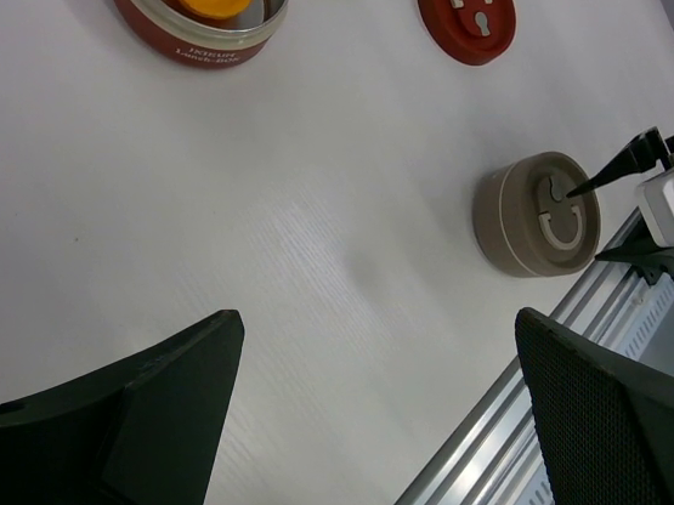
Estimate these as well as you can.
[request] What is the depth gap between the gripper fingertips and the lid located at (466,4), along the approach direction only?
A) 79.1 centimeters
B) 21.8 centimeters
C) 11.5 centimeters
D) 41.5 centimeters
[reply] D)
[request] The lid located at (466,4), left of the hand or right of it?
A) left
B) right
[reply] B)
